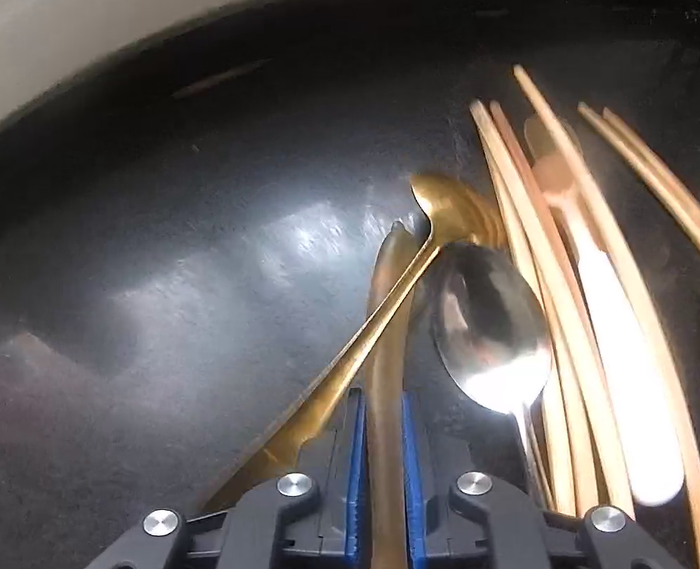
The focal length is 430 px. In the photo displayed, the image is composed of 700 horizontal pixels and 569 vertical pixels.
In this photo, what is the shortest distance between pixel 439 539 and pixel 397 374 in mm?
64

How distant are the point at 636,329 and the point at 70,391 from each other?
21.3 centimetres

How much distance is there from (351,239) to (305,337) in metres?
0.043

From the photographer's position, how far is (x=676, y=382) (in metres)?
0.107

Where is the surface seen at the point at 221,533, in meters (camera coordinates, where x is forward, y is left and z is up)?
(0.070, 0.025, -0.047)

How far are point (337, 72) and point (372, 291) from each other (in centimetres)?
14.4

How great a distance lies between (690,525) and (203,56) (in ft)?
1.072

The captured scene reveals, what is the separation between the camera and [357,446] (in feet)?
0.314

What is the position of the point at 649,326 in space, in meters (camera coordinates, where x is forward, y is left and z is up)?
(0.117, -0.098, -0.014)

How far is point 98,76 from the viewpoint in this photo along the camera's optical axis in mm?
204

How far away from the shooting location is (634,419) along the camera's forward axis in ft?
0.359

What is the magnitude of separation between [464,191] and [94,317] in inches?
6.41

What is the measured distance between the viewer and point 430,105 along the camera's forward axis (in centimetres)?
20.4

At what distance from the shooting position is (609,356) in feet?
0.397

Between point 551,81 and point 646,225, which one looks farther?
point 551,81

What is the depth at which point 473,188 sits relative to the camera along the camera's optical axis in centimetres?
17.3

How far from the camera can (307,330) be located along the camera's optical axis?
0.492 feet

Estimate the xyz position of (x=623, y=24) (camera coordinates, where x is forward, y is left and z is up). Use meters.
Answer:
(0.251, -0.218, 0.214)

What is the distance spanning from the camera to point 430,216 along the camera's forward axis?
0.151 m

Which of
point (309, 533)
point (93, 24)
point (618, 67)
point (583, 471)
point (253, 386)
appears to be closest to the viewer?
point (309, 533)

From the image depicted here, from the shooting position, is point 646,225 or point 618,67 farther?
point 618,67

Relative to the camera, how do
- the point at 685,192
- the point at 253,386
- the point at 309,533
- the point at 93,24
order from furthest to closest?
the point at 93,24 > the point at 685,192 > the point at 253,386 > the point at 309,533
